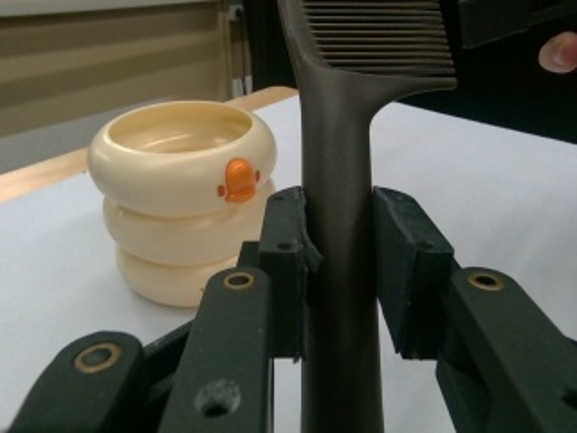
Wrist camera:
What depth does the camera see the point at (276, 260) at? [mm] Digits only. 75
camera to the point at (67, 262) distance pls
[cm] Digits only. 26.7
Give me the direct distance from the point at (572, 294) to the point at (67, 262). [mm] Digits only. 335
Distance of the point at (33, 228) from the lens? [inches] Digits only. 11.8
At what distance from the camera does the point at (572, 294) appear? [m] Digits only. 0.247
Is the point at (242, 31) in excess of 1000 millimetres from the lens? Yes.
